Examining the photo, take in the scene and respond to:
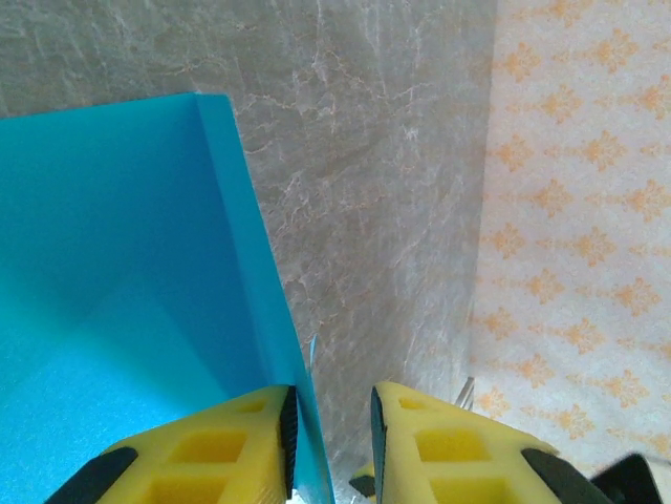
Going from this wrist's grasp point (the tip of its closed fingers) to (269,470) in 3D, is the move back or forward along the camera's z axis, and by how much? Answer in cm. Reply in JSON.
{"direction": "back", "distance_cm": 2.7}

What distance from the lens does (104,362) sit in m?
0.106

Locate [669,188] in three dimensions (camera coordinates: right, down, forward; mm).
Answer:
(476, -91, 574)

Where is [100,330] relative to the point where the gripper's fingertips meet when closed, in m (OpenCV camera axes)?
(-0.060, -0.015, 0.010)

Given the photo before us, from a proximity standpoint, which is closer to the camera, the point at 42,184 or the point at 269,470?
the point at 269,470

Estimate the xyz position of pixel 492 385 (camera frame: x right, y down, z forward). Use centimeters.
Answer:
(28.3, 23.2, 71.7)

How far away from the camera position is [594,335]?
0.635m

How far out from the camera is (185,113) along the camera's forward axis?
120mm

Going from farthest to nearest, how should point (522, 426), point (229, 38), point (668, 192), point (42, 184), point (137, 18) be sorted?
1. point (522, 426)
2. point (668, 192)
3. point (229, 38)
4. point (137, 18)
5. point (42, 184)

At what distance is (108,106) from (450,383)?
0.536 metres

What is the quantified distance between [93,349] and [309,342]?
0.120 m

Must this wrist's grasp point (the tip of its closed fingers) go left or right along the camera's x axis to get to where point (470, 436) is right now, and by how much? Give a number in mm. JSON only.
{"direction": "right", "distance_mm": 22}

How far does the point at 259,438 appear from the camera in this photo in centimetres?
6.8

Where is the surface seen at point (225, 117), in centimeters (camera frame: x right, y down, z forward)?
(-3.4, -4.4, 13.4)

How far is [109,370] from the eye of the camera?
0.107 metres

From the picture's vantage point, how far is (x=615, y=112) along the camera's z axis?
1.951ft

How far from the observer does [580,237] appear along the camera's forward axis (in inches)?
24.87

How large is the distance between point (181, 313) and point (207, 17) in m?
0.095

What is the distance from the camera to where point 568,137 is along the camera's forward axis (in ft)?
2.056

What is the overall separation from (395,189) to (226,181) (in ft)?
0.607

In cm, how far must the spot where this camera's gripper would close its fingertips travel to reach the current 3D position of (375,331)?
19.8

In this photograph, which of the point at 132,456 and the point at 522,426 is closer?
the point at 132,456

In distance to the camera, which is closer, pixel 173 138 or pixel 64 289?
pixel 64 289

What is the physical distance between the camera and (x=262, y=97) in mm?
160

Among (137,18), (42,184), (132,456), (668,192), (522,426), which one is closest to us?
(132,456)

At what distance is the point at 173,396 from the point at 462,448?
8.9 cm

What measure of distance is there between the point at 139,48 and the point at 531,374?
739 mm
